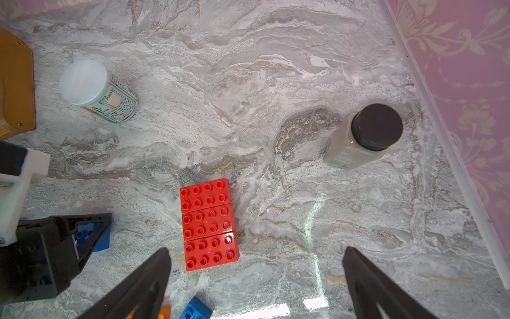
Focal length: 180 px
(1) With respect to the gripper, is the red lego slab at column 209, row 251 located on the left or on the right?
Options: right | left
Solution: left
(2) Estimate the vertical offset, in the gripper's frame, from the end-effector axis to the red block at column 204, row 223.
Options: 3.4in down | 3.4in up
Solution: 3.4in down
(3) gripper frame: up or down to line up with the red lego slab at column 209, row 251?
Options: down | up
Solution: down
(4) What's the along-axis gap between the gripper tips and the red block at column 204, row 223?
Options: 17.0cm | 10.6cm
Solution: 10.6cm
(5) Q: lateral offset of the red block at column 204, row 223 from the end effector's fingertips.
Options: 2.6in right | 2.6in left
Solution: 2.6in left
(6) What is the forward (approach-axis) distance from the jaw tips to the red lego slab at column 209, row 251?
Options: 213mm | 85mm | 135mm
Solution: 85mm
